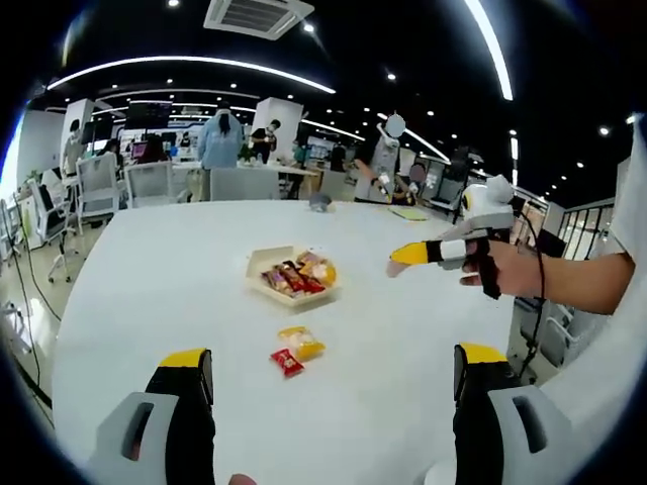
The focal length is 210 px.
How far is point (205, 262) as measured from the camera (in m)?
0.454

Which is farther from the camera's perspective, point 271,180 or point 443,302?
point 271,180

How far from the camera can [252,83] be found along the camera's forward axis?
3.836 metres

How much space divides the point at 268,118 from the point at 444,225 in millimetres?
5157

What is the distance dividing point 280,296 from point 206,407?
0.318m

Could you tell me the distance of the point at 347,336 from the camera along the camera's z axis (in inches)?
13.63

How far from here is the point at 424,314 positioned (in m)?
0.439

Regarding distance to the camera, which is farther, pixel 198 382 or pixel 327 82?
pixel 327 82

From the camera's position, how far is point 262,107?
15.748 ft

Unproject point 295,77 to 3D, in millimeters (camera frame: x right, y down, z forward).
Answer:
(-637, -3308, 3099)

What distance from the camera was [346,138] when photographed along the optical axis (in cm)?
563.8

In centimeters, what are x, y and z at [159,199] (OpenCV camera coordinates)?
(-139.5, -41.2, 132.0)

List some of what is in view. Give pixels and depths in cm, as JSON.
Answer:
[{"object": "red packet", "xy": [284, 362], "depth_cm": 26.2}, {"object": "yellow packet", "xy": [301, 344], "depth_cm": 28.9}]

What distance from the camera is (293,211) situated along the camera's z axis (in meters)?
0.981

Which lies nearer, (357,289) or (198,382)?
(198,382)

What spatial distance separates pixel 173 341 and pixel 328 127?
647.2 centimetres

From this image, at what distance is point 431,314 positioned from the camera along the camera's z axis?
443 millimetres

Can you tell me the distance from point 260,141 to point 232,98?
10.468ft
